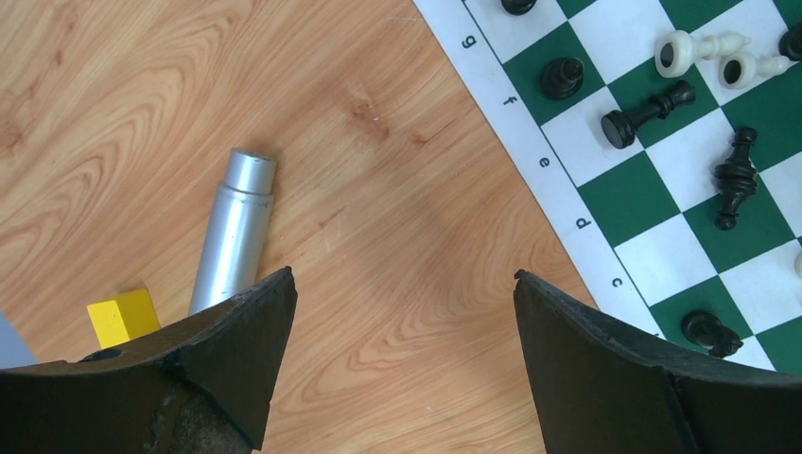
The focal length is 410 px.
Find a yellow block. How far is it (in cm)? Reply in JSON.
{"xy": [124, 316], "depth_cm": 25.9}
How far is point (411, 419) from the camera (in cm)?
25.7
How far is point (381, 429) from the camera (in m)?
0.262
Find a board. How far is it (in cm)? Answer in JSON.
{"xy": [630, 200], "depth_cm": 20.7}
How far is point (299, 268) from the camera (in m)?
0.253
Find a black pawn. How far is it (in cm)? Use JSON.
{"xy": [733, 172], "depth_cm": 18.4}
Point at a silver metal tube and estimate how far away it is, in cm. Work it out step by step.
Pixel: (243, 200)
Endpoints: (207, 230), (263, 243)
Size in the image = sqrt((263 - 207)^2 + (243 - 230)^2) = 57 px
True size ≈ 3.1 cm
Distance from the camera = focal length * true size / size in the image = 410 * 3.1 / 57 = 22.3 cm
